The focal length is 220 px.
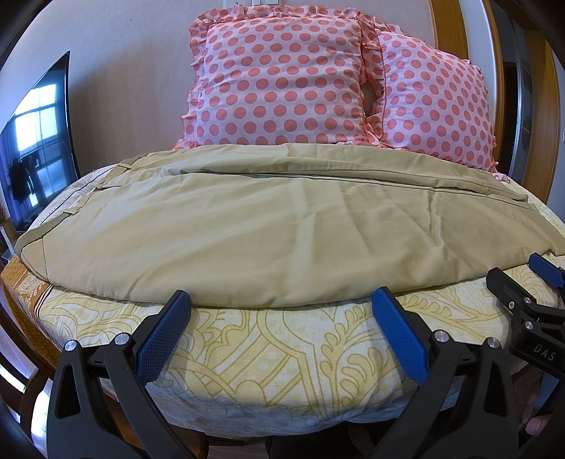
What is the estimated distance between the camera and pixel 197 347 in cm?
8.8

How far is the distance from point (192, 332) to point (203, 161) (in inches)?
9.61

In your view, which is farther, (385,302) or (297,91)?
(297,91)

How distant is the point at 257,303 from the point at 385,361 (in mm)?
70

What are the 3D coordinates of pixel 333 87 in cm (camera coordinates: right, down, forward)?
(11.3, -31.6, 39.9)

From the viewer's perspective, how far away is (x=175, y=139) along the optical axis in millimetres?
572

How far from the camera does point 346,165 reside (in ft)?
0.86

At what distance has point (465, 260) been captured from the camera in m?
0.12

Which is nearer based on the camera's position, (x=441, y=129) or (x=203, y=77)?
(x=441, y=129)

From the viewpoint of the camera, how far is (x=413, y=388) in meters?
0.07

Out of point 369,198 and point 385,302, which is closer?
point 385,302

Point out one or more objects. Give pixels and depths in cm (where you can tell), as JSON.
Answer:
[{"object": "dark TV screen", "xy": [39, 141]}, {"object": "bed", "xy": [283, 353], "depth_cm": 8.7}]

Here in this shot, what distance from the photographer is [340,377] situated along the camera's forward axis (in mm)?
74

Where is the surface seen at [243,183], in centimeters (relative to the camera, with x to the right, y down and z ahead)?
(-4.5, -5.3, 24.5)

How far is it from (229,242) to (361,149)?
292 mm

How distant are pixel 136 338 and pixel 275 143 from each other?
1.450 ft

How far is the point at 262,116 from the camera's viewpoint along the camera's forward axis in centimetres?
41.7

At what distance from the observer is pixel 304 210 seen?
0.19 metres
